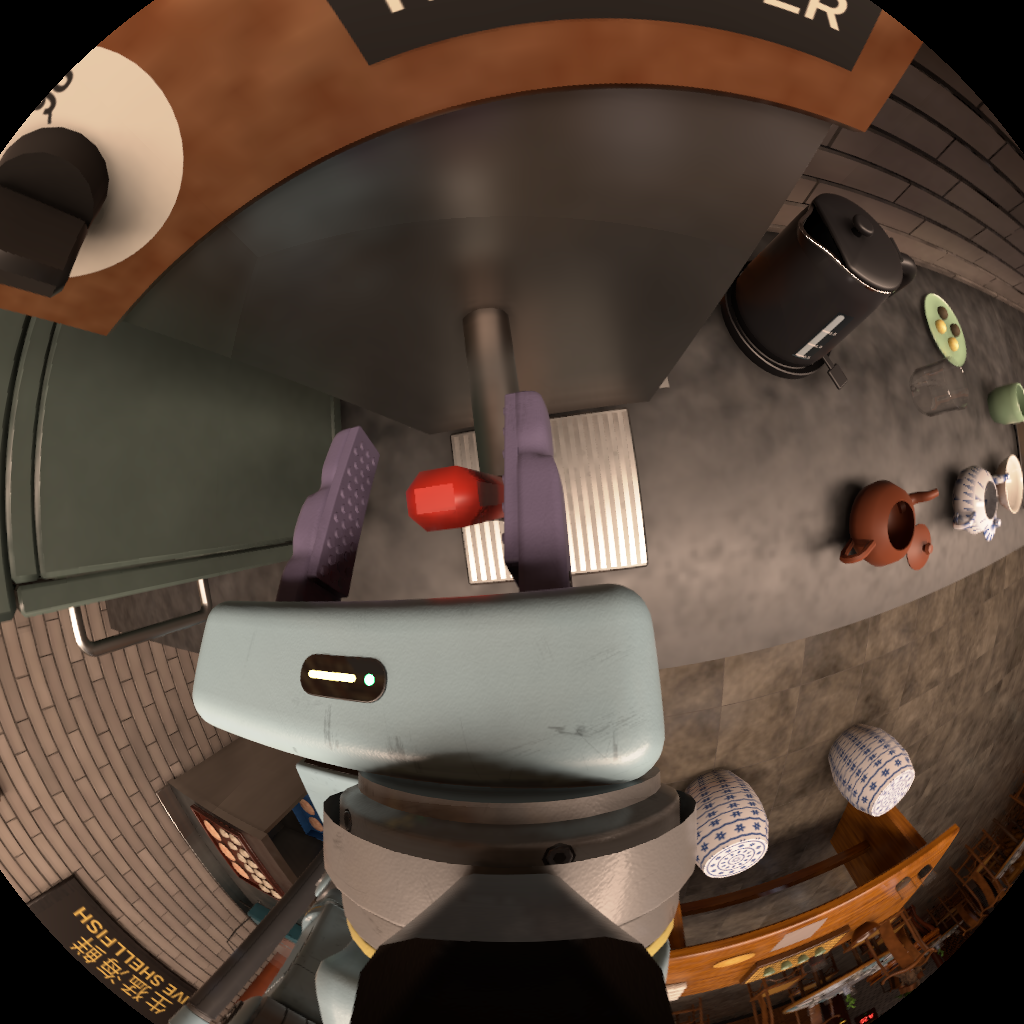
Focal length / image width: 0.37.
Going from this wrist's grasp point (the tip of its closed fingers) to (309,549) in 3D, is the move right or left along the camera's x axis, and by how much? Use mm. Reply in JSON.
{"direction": "left", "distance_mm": 54}

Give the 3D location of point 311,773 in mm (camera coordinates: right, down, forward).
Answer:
(-398, 519, 547)

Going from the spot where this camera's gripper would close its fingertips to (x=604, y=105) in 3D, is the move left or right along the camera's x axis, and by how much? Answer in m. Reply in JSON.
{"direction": "right", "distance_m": 0.026}

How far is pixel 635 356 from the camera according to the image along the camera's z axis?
0.875ft

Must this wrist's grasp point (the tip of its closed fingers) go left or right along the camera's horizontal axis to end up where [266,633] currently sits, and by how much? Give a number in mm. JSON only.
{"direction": "left", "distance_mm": 50}

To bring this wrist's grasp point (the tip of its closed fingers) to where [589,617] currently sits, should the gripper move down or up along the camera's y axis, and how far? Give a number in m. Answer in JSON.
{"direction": "down", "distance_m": 0.047}

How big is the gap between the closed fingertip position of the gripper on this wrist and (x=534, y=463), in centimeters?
3.2

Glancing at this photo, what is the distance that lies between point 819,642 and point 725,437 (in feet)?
4.581

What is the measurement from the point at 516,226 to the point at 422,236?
35mm

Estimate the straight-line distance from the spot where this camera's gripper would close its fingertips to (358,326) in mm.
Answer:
117

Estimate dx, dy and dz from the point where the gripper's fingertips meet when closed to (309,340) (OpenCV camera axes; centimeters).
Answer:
(-10.9, -6.3, 5.5)

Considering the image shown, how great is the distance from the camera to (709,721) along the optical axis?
4.030ft

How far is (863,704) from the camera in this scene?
1.075 meters

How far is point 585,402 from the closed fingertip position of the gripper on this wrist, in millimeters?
312

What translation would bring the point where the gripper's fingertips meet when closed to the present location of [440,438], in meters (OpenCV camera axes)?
(-0.092, -0.065, 0.362)

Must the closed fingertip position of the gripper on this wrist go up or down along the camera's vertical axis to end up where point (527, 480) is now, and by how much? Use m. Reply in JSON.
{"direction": "down", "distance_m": 0.023}

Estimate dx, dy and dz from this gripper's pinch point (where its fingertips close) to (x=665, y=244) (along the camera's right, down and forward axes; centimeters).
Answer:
(6.8, -8.5, 1.0)

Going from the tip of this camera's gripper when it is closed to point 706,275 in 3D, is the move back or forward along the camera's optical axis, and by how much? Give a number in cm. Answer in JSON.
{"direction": "forward", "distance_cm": 3.2}

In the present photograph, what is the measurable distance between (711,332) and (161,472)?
0.619 meters

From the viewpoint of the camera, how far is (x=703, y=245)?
12.2cm
